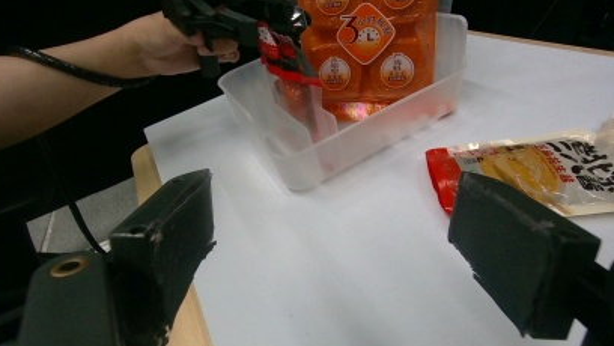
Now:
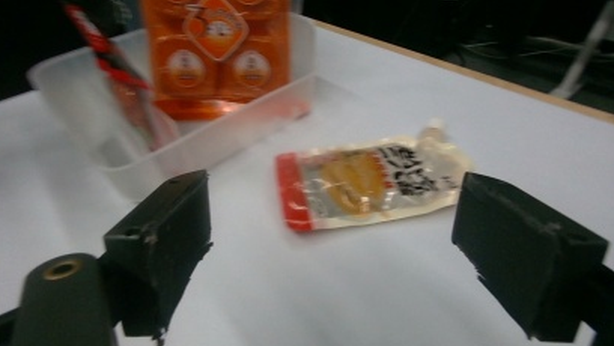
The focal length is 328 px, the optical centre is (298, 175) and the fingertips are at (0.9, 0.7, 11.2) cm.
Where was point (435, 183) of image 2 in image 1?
out of view
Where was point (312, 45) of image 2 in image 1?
[461, 43]
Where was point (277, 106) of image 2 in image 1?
[422, 105]
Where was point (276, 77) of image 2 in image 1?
[421, 77]
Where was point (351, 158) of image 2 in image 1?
[515, 152]
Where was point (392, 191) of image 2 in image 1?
[571, 186]
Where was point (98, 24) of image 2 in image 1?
[276, 37]
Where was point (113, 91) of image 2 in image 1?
[281, 91]
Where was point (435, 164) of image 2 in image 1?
out of view
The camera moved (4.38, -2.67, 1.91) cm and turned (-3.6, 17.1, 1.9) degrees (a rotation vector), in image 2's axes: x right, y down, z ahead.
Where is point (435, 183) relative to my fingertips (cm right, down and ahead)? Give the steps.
In image 1: out of view, so can't triangulate
Depth ≈ 26.6 cm
Right of the camera = (x − centre x) × depth / focal length = (435 − 298) × 26.6 / 328 = 11.1 cm
Down from the camera = (y − centre y) × depth / focal length = (183 − 175) × 26.6 / 328 = 0.6 cm
Offset = (right, down, depth) − fingertips = (11.1, 0.6, 26.6) − (0.9, 0.7, 11.2) = (10.2, -0.1, 15.4) cm
Between the fingers? no
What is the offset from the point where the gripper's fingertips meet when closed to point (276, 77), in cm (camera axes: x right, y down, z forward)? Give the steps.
In image 1: (421, 77)
Lens distortion: small
Without the rotation = (421, 77) rotated by (3.6, -17.1, -1.9) degrees = (316, 58)
Parallax in x = 316 − 276 = 40 px
Pixels from centre = 316 − 298 = 18 px
Depth = (focal length × move right − pixels from centre × move ahead) / parallax = (328 × 4.38 − 18 × 1.91) / 40 = (1436.64 − 34.38) / 40 = 1402.26 / 40 = 35.1 cm
Right of the camera = (x − centre x) × depth / focal length = (276 − 298) × 35.1 / 328 = -2.4 cm
Down from the camera = (y − centre y) × depth / focal length = (77 − 175) × 35.1 / 328 = -10.5 cm
Offset = (right, down, depth) − fingertips = (-2.4, -10.5, 35.1) − (0.9, 0.7, 11.2) = (-3.3, -11.2, 23.9) cm
Between the fingers? no
